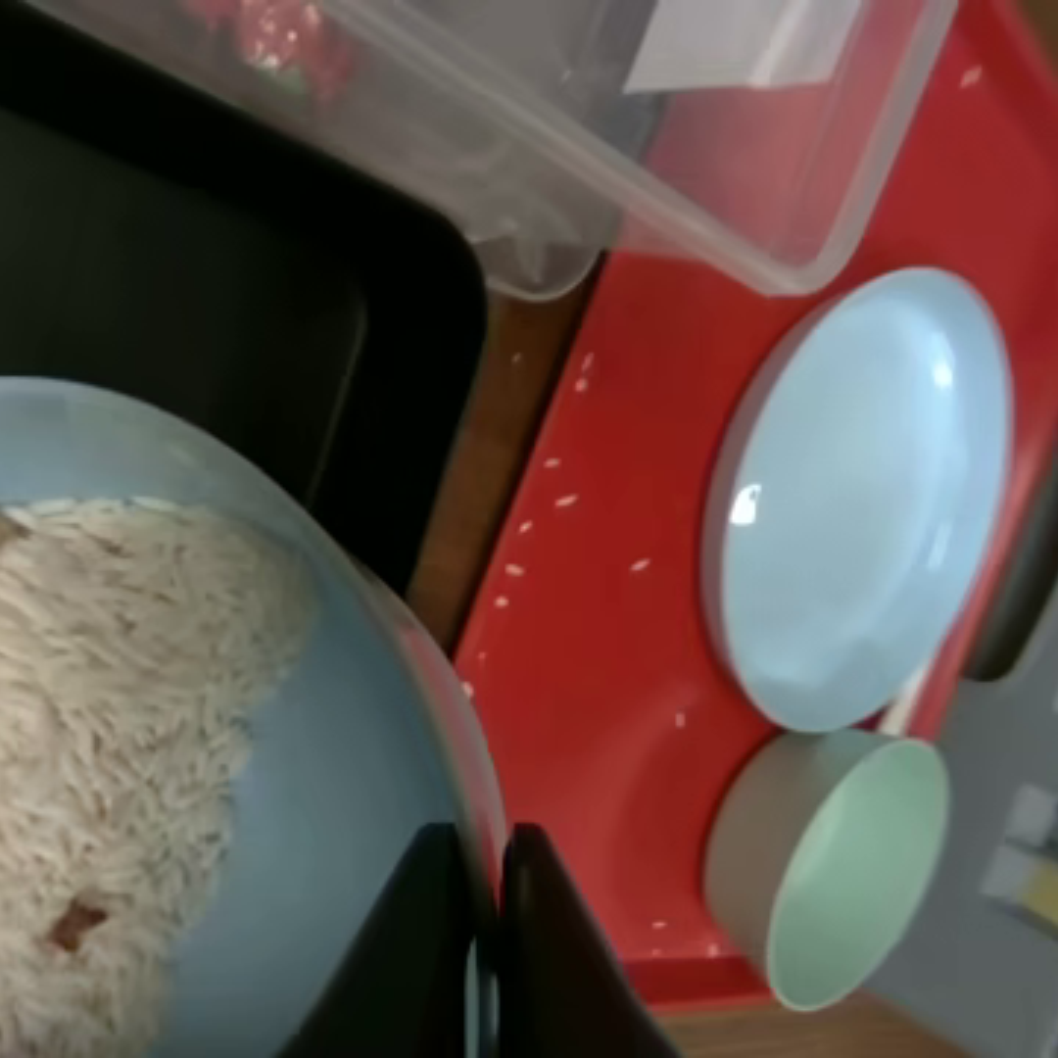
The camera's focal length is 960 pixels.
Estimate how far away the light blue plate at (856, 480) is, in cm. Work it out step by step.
Physical span ≈ 18.8 cm
Edges: (779, 721), (929, 272)
Apparent span = √((929 − 779)² + (721 − 272)²) = 473 px
Distance = focal length × physical span / apparent span = 960 × 18.8 / 473 = 38.2 cm
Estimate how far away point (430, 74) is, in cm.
14.3
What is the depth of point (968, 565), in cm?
42.7
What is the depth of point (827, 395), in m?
0.36
